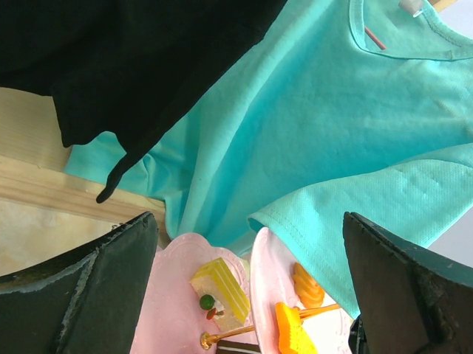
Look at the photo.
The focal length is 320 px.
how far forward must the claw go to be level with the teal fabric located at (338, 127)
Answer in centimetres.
15.3 centimetres
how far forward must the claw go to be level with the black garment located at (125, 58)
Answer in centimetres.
15.9 centimetres
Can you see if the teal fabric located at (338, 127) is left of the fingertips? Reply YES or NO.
NO
